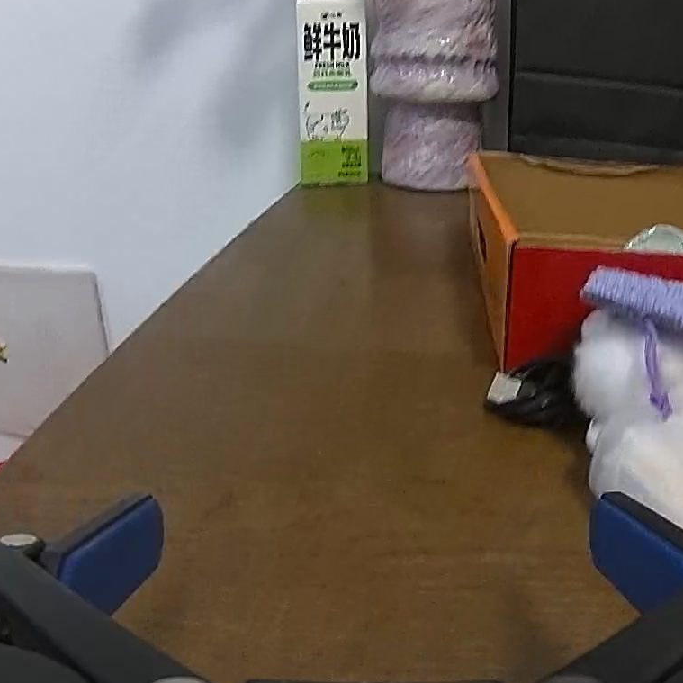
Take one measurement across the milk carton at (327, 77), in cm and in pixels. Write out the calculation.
Physical span ≈ 7.0 cm
Edges: (299, 78), (366, 76)
Apparent span = sqrt((366 - 299)^2 + (78 - 76)^2) = 67 px
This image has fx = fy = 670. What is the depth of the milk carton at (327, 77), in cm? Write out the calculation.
Depth = focal length * physical span / apparent span = 670 * 7.0 / 67 = 70.0 cm
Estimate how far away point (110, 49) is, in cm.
79.3
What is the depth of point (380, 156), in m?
0.746
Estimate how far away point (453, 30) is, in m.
0.604
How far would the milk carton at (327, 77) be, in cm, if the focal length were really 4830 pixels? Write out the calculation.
Depth = focal length * physical span / apparent span = 4830 * 7.0 / 67 = 504.6 cm
